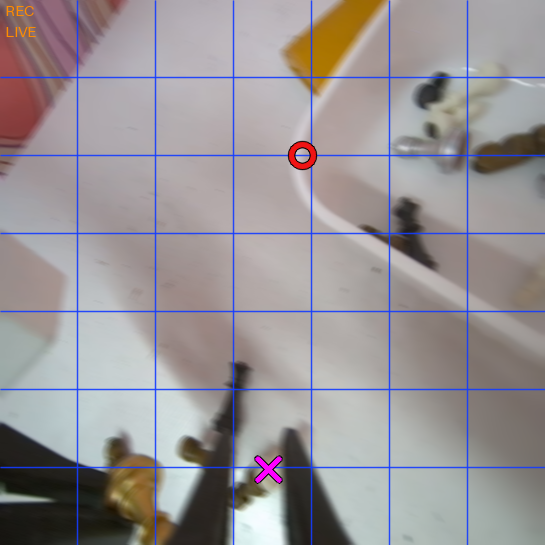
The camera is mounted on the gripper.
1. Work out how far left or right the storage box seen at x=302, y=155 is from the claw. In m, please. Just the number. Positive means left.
-0.023
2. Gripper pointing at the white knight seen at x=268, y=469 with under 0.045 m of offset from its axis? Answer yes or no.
No.
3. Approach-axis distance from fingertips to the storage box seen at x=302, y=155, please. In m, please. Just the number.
0.118
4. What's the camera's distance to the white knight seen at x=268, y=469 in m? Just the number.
0.179
